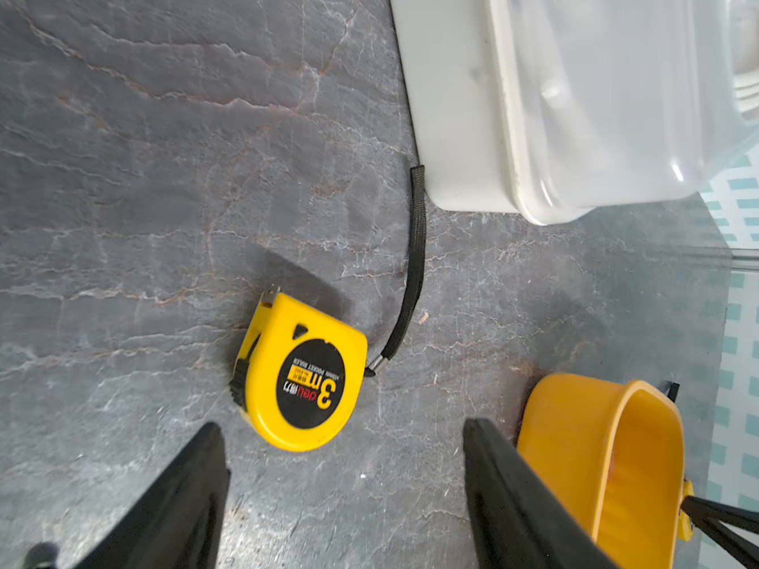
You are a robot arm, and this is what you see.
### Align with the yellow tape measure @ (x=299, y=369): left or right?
left

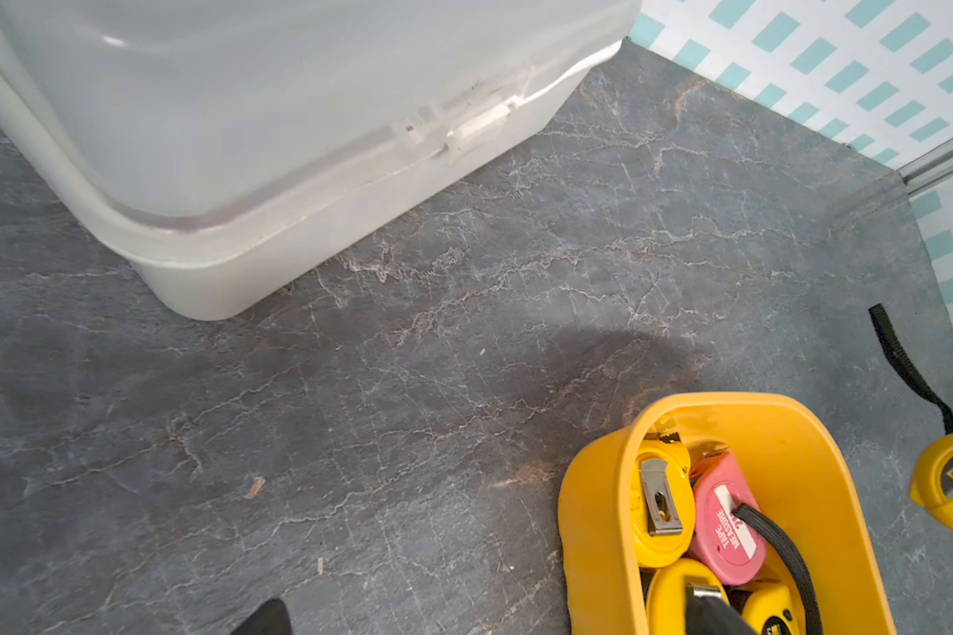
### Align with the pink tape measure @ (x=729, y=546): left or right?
right

